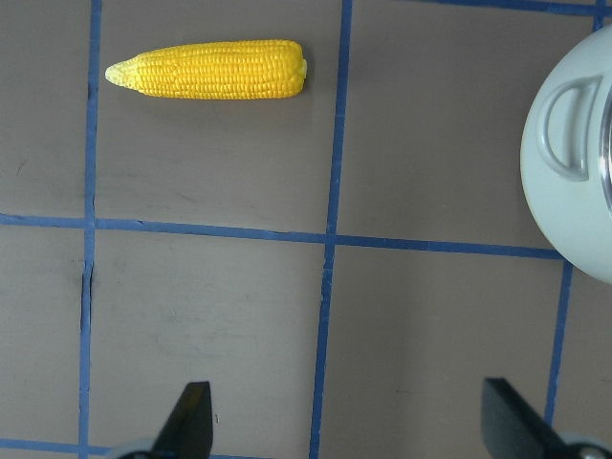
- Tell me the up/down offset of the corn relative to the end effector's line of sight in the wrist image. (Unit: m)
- Up by 0.172 metres
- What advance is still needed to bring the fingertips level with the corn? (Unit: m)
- 0.242 metres
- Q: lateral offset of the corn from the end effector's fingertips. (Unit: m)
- Left by 0.097 metres
